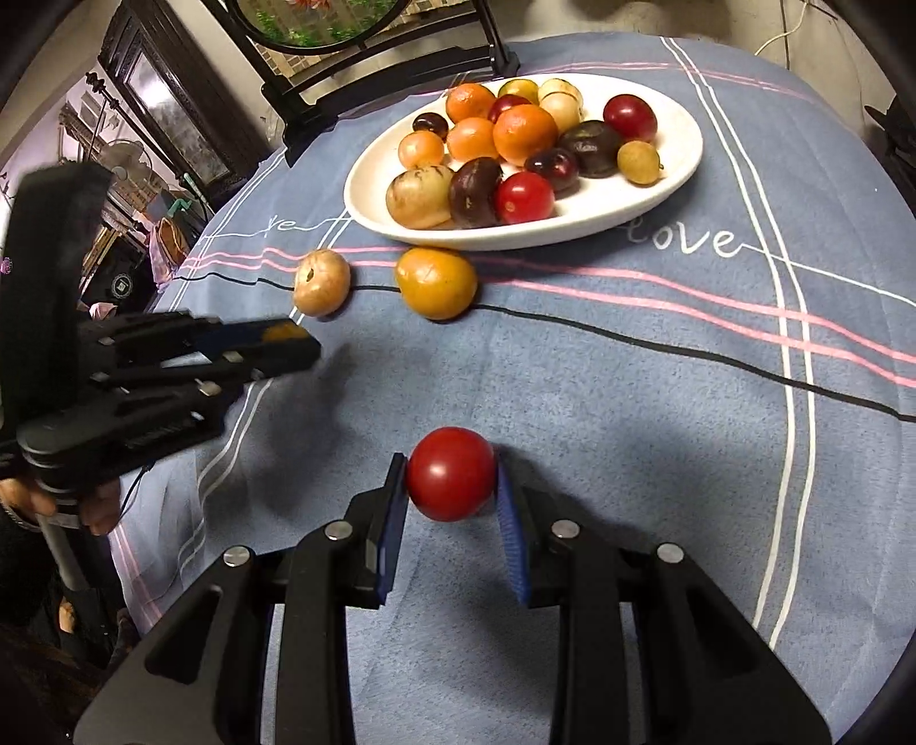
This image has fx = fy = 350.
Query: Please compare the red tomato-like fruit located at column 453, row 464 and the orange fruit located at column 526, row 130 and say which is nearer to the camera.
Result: red tomato-like fruit
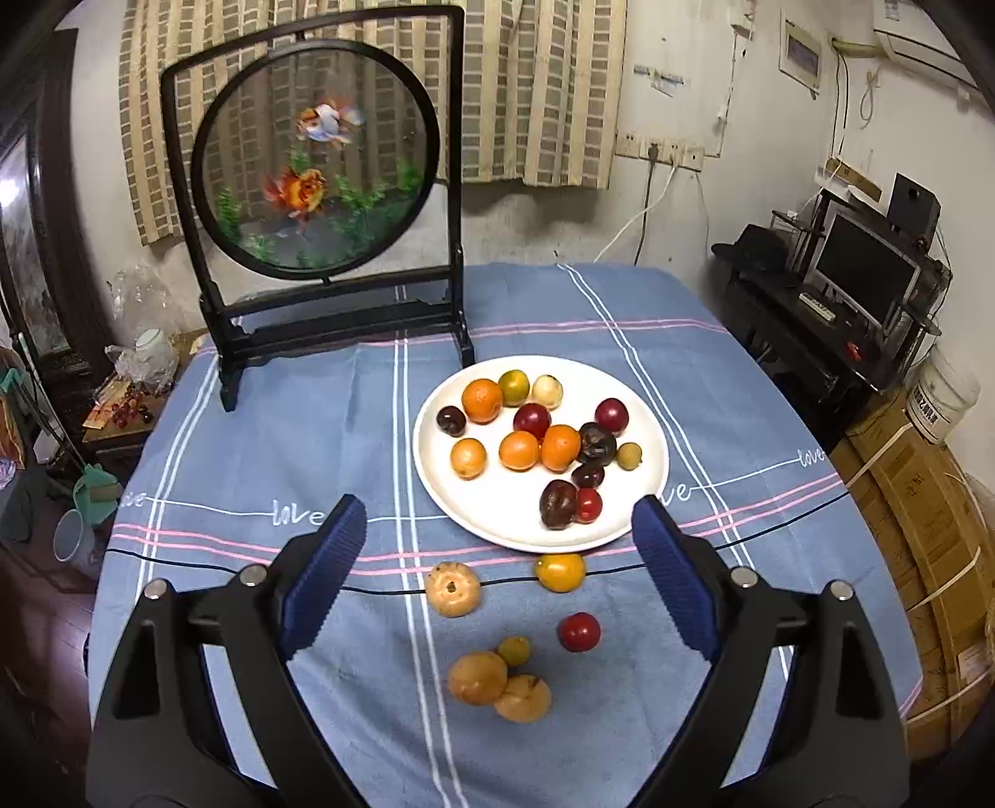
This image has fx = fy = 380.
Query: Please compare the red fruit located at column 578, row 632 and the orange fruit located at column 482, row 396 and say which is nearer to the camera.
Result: red fruit
